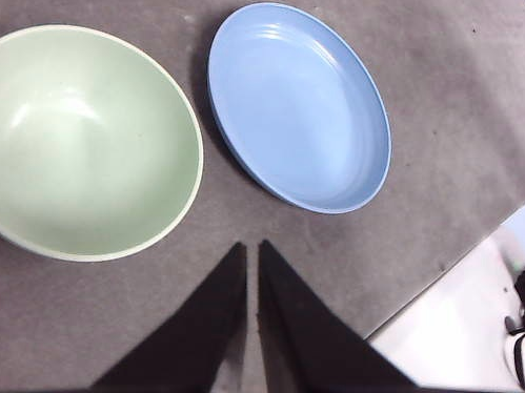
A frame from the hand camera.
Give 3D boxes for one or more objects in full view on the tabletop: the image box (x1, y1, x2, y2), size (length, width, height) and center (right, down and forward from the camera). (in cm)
1. blue plate: [208, 3, 391, 213]; [19.2, 18.7, 2.3]; [3.5, -7.8, 42.3] cm

